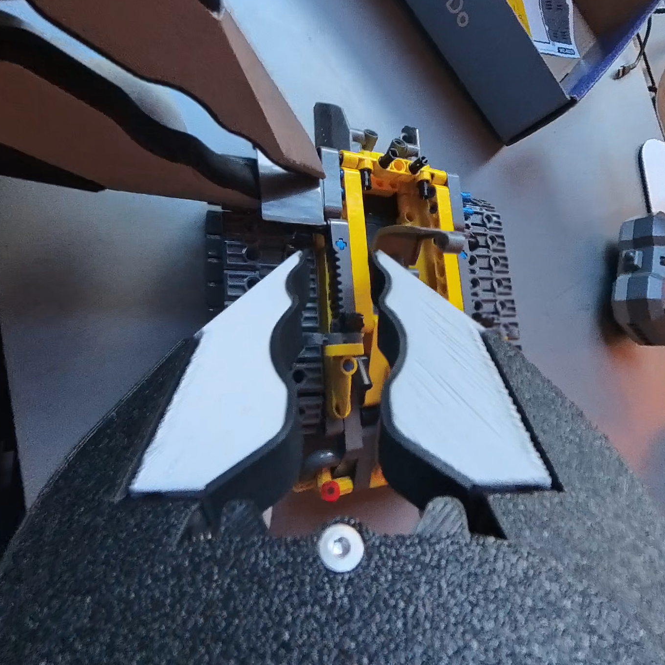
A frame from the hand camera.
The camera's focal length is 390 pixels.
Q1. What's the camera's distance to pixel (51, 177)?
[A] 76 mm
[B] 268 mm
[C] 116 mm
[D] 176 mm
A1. [C] 116 mm

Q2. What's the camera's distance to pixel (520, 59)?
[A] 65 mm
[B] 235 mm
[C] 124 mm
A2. [B] 235 mm

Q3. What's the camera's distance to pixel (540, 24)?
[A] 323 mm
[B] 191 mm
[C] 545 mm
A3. [A] 323 mm

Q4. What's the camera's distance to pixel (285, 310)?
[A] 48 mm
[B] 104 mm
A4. [B] 104 mm

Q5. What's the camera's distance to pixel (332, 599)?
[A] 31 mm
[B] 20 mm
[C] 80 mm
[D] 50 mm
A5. [D] 50 mm

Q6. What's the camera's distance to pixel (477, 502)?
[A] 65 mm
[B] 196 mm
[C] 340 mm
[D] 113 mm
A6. [A] 65 mm

